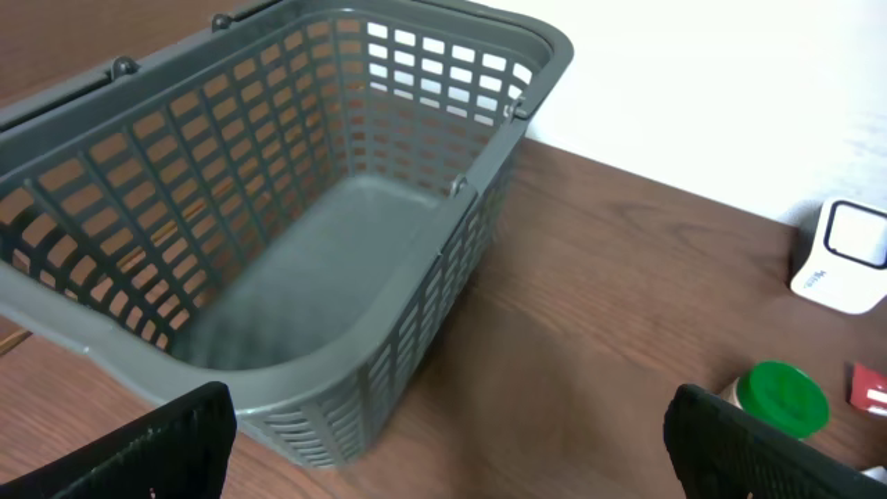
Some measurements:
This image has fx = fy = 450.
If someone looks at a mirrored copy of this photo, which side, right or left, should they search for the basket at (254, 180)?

right

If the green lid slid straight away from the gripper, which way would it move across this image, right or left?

right

